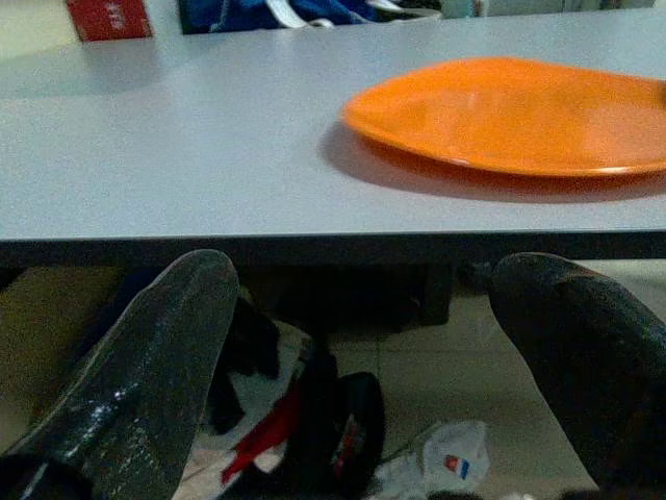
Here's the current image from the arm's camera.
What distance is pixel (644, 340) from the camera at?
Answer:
6.1 centimetres
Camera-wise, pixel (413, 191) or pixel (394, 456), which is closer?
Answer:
Pixel (413, 191)
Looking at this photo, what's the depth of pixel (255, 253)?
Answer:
20.0 centimetres
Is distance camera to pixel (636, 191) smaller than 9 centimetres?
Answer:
No
